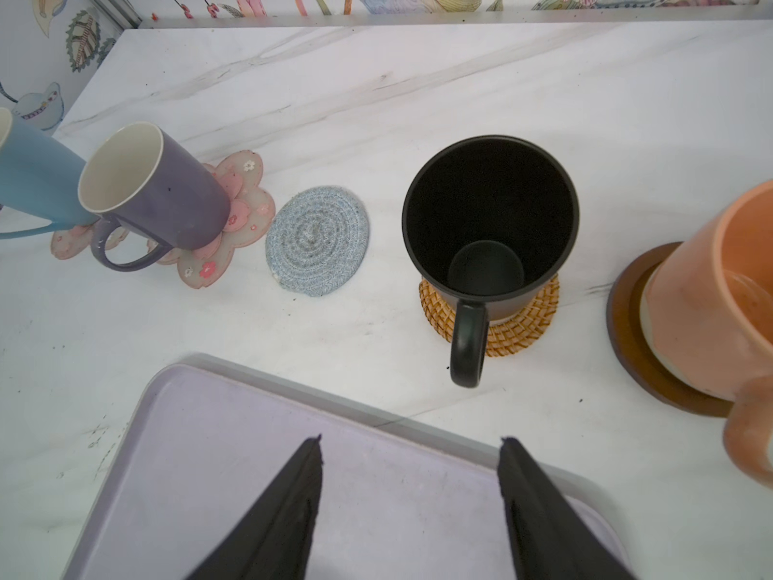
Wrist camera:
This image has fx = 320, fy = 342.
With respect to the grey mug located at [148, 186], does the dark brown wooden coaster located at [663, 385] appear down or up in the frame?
Down.
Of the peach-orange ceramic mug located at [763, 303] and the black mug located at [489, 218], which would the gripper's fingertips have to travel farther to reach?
The peach-orange ceramic mug.
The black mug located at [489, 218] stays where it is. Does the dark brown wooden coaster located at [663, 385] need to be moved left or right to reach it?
Left.
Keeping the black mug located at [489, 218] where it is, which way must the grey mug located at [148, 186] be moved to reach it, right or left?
Right.
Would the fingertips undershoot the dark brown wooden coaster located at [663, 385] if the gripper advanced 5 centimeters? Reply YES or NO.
YES.
